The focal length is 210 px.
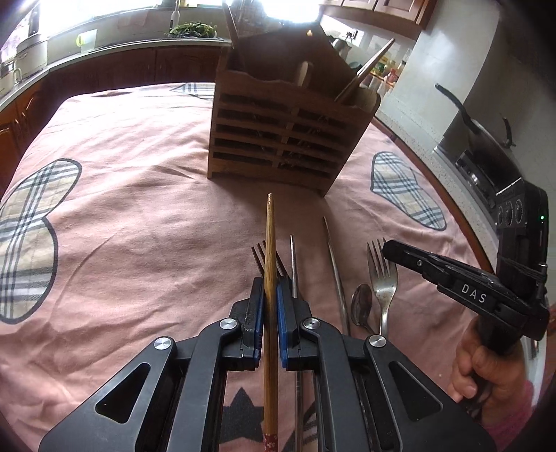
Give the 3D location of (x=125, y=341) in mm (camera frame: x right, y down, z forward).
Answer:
(-94, 75, 105)

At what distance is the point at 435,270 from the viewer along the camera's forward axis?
118mm

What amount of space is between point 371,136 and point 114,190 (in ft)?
1.697

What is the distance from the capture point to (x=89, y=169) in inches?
6.99

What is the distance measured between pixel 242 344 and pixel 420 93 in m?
1.038

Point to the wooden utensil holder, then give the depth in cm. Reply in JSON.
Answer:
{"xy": [285, 139], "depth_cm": 19.0}

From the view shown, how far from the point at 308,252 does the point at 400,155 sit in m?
0.410

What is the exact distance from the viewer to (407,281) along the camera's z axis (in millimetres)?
203

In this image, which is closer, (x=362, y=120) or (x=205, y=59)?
(x=362, y=120)

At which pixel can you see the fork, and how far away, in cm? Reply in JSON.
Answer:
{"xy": [381, 278], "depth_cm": 17.4}

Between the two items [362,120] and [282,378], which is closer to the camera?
[282,378]

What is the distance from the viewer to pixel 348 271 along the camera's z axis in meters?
0.192

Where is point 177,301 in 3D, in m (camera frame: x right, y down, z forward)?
(-0.064, 0.052, 0.136)

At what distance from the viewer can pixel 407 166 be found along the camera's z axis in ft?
1.261

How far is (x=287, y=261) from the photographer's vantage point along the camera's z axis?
181mm

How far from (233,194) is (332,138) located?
0.114m

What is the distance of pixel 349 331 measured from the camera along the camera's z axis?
0.152 m

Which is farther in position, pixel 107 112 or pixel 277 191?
pixel 107 112

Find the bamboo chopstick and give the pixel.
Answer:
(270, 264)

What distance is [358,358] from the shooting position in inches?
2.53
